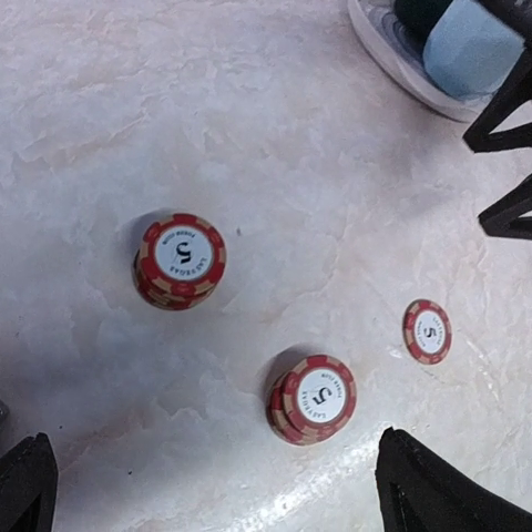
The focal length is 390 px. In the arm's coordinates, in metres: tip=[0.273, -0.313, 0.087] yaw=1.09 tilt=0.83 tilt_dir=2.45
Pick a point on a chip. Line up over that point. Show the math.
Chip: pixel (426, 321)
Where the gripper would land: (176, 437)
Error right in the image ≈ 0.151 m
Error up in the image ≈ 0.054 m
Image right, in the arm's axes = (cos(yaw), sin(yaw)) = (cos(1.09), sin(1.09)) = (0.462, 0.887)
Image up, in the arm's axes = (-sin(yaw), cos(yaw)) = (-0.887, 0.462)
Move = error right · image right + error up · image up = 0.151 · (0.462, 0.887) + 0.054 · (-0.887, 0.462) = (0.022, 0.159) m
New position = tip + move = (0.273, -0.313) + (0.022, 0.159) = (0.295, -0.154) m
Distance to move = √(0.022² + 0.159²) = 0.161 m
Lined up before the move (within 0.02 m)? 0.161 ≥ 0.02, so no
